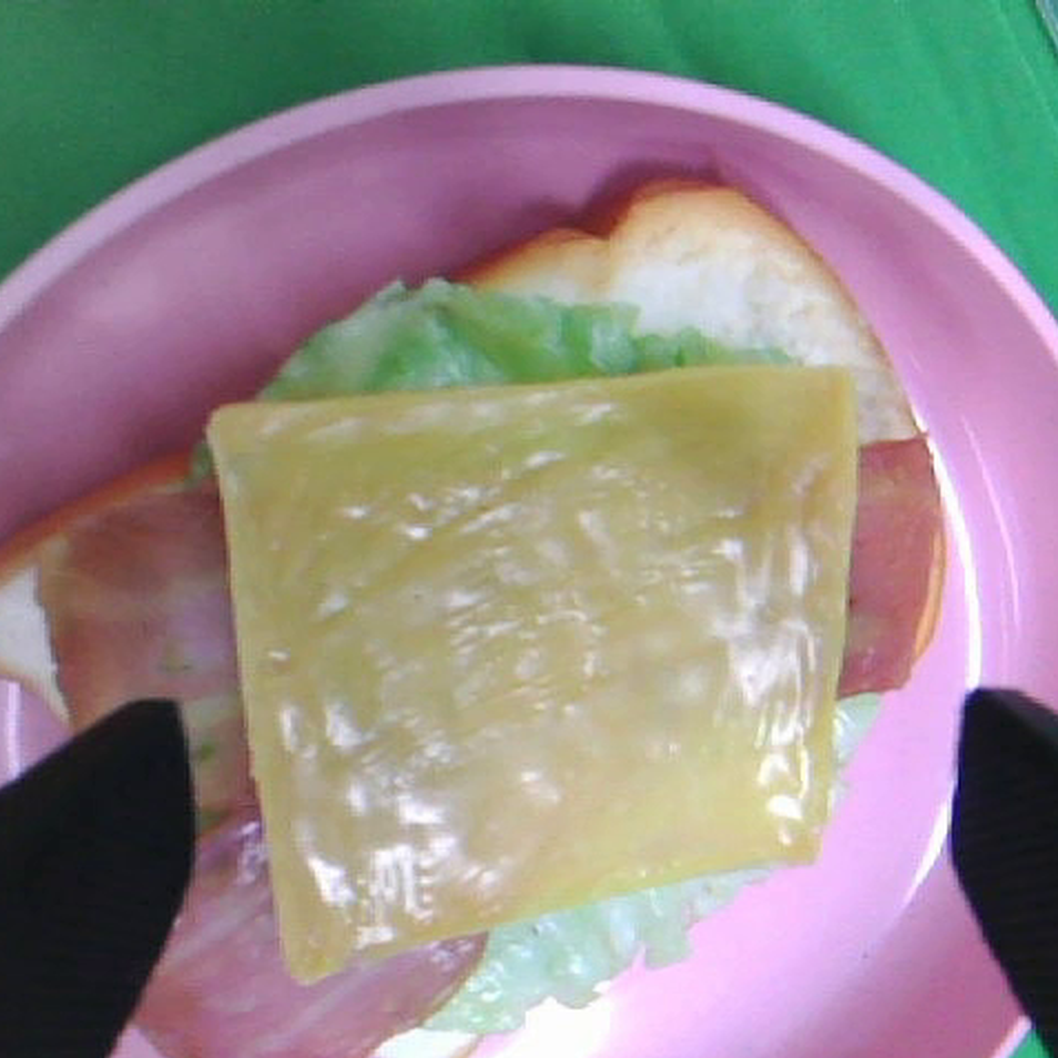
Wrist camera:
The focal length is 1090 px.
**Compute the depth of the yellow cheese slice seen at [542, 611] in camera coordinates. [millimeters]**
156 millimeters.

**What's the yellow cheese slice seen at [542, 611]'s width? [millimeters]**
87 millimeters.

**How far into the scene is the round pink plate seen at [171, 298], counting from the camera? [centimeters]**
14.7 centimeters.

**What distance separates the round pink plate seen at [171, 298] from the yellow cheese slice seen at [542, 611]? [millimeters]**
66 millimeters.

